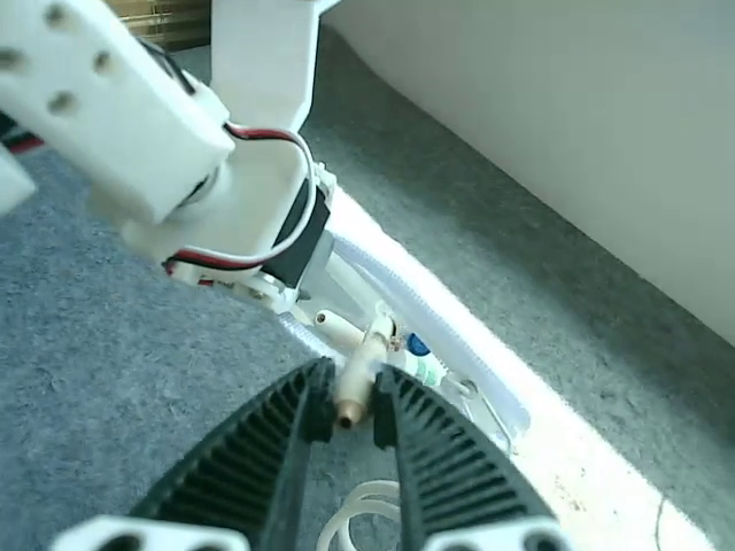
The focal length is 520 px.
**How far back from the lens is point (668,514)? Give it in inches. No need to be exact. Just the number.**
14

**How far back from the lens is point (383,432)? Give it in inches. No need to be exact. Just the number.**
5

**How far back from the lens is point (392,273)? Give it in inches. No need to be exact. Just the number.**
7

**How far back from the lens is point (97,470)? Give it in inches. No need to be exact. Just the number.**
12

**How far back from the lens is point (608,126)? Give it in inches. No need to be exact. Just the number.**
18

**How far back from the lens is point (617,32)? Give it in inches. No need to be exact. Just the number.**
16

